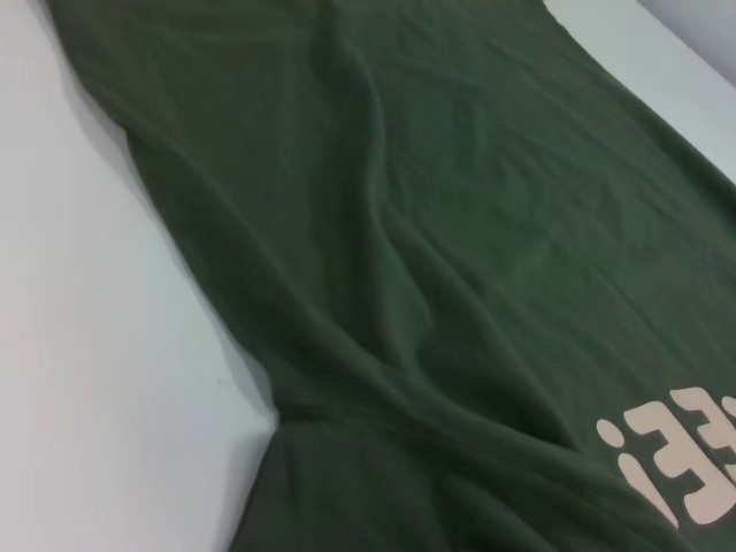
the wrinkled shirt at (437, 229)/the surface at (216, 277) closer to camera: The surface at (216, 277)
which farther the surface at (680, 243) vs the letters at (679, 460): The surface at (680, 243)
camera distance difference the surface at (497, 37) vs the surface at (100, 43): 10.0 inches
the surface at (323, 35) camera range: 17.0 inches
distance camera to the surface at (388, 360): 10.3 inches
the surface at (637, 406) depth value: 12.4 inches
